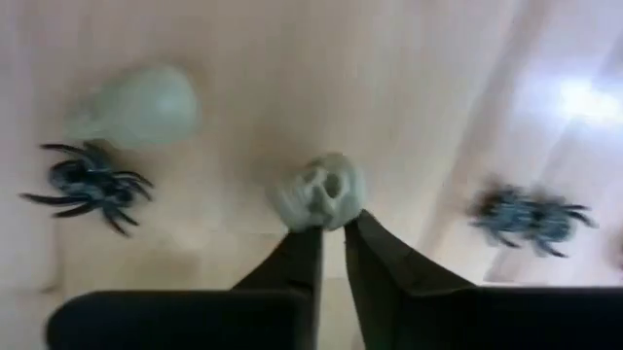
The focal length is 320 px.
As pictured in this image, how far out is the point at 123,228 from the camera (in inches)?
4.17

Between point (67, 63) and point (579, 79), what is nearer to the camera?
point (67, 63)

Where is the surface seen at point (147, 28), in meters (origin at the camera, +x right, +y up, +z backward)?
(-0.043, 0.038, -0.083)

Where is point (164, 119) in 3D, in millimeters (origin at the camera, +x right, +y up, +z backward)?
(-35, 13, -77)

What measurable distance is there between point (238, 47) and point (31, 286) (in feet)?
0.362

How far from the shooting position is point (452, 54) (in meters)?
0.100

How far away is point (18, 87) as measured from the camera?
83 millimetres

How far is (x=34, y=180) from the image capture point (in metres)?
0.094

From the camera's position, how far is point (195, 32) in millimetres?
85

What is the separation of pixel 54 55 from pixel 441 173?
0.413ft

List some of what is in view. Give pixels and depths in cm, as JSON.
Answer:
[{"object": "cream skull", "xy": [319, 191], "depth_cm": 10.0}]

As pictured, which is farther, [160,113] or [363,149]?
[363,149]

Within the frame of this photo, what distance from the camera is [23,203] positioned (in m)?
0.097

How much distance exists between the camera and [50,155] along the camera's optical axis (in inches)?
3.63

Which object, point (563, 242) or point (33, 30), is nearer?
point (33, 30)

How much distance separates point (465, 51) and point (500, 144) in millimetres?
40

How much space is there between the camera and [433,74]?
10.2 cm
